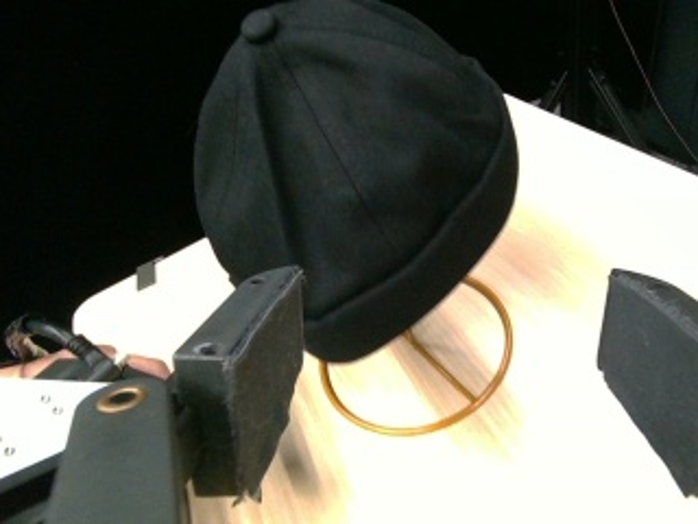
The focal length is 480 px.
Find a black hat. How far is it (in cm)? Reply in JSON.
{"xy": [365, 164], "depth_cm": 19.1}
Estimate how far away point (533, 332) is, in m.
0.367
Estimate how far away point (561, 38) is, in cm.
137.7
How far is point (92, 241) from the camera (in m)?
1.103
